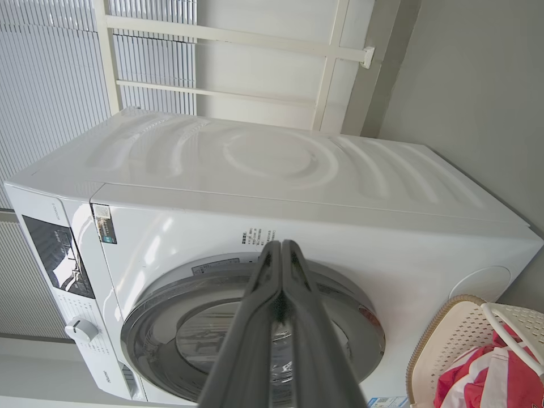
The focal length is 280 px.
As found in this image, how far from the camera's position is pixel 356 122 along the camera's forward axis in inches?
45.10

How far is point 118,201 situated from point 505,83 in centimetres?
74.5

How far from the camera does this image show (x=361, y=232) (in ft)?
1.322

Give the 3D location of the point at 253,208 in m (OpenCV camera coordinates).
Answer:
(-0.026, 0.006, 0.402)

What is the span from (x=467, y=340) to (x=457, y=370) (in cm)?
6.0

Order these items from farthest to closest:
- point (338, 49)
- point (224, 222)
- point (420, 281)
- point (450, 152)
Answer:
point (338, 49), point (450, 152), point (420, 281), point (224, 222)

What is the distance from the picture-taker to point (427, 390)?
0.538 metres

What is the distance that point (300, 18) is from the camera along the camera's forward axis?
3.470 feet

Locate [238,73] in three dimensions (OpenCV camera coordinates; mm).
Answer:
(-138, -544, 1150)

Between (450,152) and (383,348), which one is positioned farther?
(450,152)

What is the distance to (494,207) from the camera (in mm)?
488

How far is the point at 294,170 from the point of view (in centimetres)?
52.2

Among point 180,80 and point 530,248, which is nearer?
point 530,248

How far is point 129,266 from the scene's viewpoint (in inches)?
17.47

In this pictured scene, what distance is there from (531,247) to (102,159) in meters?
0.715

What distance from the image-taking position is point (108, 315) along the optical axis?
51.1 cm

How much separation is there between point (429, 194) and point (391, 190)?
7.0 centimetres

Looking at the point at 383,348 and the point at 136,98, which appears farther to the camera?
the point at 136,98

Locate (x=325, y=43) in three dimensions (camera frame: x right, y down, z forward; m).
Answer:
(0.208, -0.622, 1.062)

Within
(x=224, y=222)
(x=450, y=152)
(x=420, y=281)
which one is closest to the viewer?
(x=224, y=222)

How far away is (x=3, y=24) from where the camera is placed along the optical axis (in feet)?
3.457

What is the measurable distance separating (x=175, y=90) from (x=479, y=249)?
3.873 ft

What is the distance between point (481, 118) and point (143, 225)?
28.19 inches
